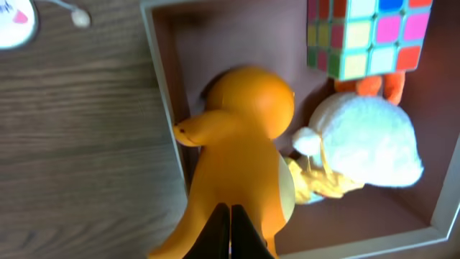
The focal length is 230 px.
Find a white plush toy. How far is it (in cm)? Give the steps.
Location: (360, 128)
Edge pixels: (353, 181), (366, 97)
Span in the image = √((366 - 353)² + (181 - 97)²) = 85 px
True span ≈ 6.4 cm
Depth = focal length × true span / span in the image = 230 × 6.4 / 85 = 17.3 cm
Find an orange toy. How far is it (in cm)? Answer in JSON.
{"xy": [366, 86], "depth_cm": 17.5}
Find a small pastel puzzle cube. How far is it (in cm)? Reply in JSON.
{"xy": [366, 32], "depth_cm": 14.9}
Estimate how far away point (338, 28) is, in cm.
15.3
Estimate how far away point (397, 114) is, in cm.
16.7
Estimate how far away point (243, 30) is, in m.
0.19
